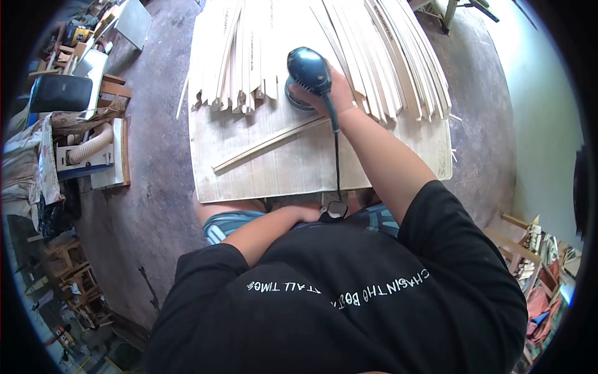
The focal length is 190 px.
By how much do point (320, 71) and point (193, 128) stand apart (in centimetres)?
38.7

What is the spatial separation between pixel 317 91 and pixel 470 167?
4.439ft

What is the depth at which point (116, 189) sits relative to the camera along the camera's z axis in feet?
3.98

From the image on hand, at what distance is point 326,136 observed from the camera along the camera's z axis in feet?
1.46

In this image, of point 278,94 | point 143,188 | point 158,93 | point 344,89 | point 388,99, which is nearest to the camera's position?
point 344,89

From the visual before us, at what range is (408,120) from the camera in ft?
1.36

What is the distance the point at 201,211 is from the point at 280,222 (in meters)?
0.26

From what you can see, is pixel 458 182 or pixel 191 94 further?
pixel 458 182

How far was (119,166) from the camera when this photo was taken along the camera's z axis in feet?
3.61

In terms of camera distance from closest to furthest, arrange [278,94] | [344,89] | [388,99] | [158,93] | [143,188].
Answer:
[344,89], [388,99], [278,94], [158,93], [143,188]

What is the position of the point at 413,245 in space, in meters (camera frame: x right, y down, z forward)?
(0.158, 0.069, 0.212)

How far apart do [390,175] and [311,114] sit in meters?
0.26

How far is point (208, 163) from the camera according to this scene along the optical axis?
487 mm

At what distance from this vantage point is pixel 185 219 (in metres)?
1.16

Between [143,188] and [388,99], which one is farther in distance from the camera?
[143,188]

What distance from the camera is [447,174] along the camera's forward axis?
1.395 ft

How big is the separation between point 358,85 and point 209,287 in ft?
1.64

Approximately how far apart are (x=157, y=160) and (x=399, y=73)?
1484 mm

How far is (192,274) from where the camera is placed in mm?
249

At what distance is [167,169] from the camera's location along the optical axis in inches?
44.52

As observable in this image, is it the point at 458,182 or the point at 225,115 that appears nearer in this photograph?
the point at 225,115

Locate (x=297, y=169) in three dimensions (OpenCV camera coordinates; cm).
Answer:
(0.8, -5.8, 46.9)

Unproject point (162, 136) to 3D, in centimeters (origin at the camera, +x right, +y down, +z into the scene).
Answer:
(-93.1, -40.5, 108.9)
